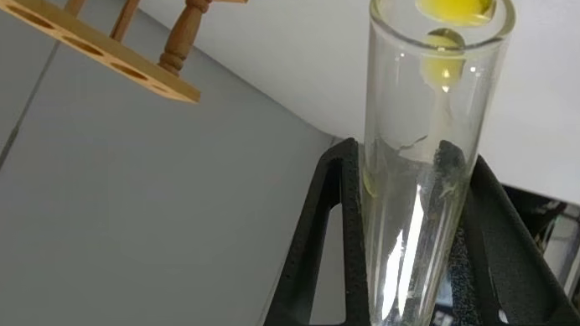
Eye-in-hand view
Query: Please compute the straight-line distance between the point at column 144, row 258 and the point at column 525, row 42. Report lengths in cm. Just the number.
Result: 49.4
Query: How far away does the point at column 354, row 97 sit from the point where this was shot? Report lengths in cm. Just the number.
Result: 52.4
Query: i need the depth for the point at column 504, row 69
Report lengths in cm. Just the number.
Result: 31.0
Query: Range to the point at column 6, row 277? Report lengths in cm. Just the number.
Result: 53.3
